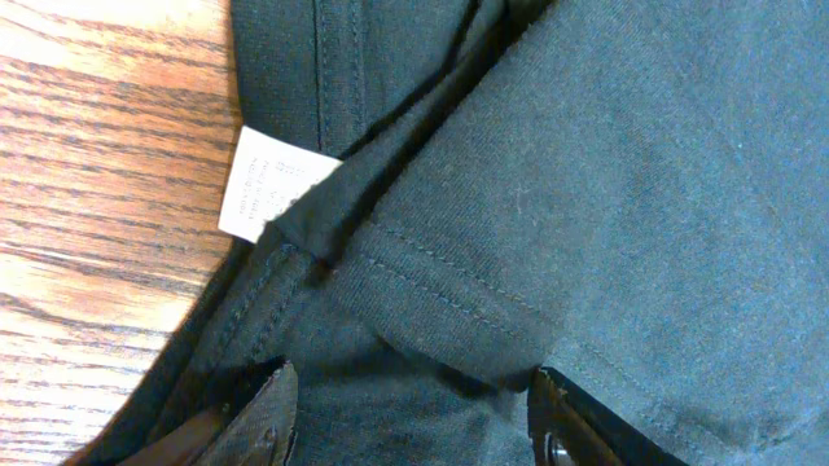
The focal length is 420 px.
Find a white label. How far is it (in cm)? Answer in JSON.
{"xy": [277, 168], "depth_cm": 10.1}
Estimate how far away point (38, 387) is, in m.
0.097
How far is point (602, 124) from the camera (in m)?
0.119
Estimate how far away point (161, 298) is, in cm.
10.1
